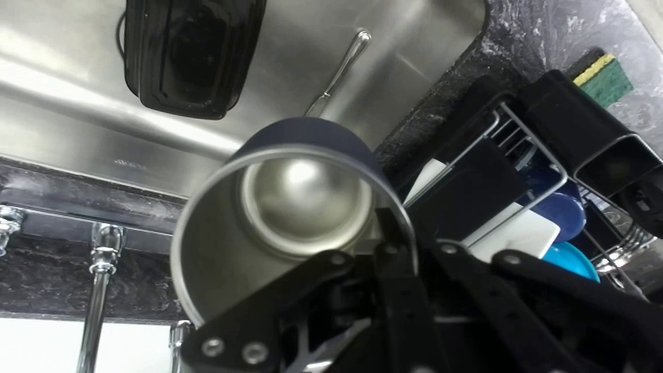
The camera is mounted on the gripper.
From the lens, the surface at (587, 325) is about 10.1 centimeters away.
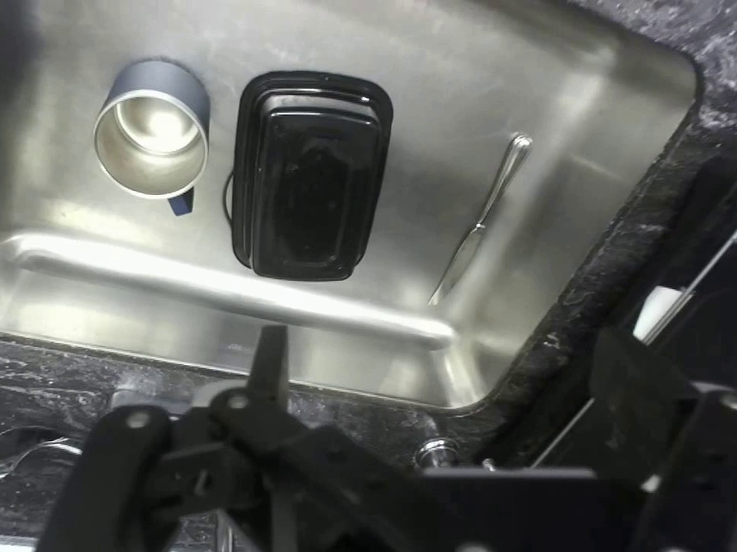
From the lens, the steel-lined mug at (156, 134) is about 51.8 centimeters away.
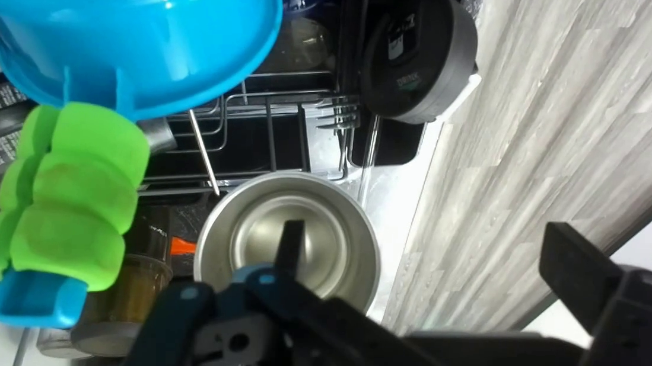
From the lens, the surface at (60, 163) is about 13.2 centimeters away.
